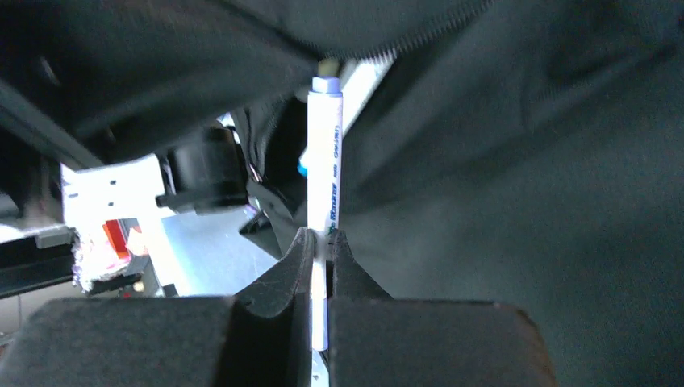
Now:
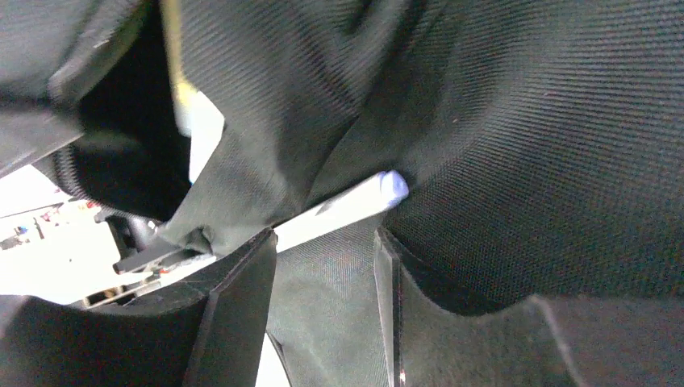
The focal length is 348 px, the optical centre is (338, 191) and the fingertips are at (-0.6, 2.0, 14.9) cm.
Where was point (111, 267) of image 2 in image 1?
[154, 198]
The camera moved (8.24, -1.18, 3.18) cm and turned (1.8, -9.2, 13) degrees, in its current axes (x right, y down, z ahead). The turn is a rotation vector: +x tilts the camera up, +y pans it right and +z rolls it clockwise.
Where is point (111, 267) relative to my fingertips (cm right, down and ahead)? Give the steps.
In image 1: (154, 198)
Lens distortion: small
Corrected for the turn = (154, 198) rotated by (-1.8, 9.2, -13) degrees = (227, 241)
Parallax in x = 227 - 111 = 116 px
Pixels from centre = 227 - 338 = -111 px
Depth = (focal length × move right - pixels from centre × move ahead) / parallax = (348 × 8.24 - (-111) × 3.18) / 116 = (2867.52 - (-352.98)) / 116 = 3220.5 / 116 = 27.8 cm
Right of the camera ≈ -18.4 cm
Down from the camera ≈ 6.1 cm
Offset = (right, down, depth) - fingertips = (-18.4, 6.1, 27.8) - (-0.6, 2.0, 14.9) = (-17.8, 4.1, 12.9) cm
Between the fingers? no
